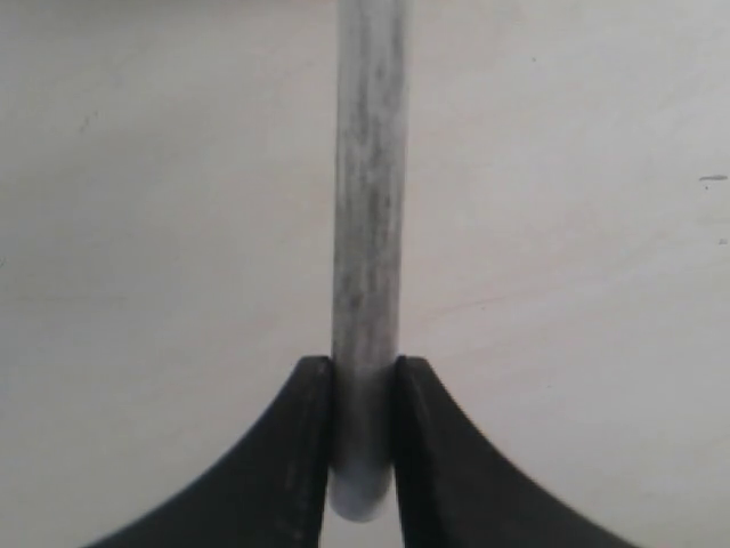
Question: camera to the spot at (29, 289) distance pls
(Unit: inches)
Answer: Around 11.0 inches.

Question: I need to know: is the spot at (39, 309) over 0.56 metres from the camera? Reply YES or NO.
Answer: NO.

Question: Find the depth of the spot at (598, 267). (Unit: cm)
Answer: Around 28.3 centimetres.

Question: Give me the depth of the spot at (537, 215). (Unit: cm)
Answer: Around 28.0 centimetres.

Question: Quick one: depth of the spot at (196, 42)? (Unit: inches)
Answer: Around 10.6 inches.

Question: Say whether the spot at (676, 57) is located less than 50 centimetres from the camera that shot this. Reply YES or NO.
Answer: YES.

